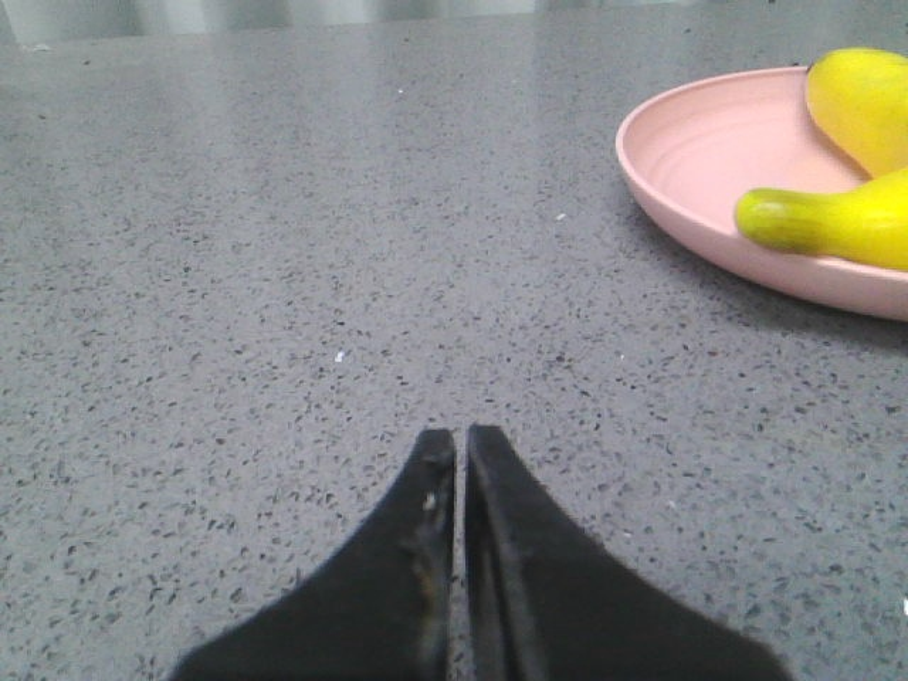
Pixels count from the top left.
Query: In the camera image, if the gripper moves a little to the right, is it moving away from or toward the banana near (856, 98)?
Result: Toward.
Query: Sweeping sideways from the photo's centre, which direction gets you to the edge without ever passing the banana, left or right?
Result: Left.
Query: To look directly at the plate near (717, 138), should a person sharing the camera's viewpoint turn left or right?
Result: Right.
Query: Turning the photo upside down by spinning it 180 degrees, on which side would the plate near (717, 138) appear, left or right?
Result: Left.
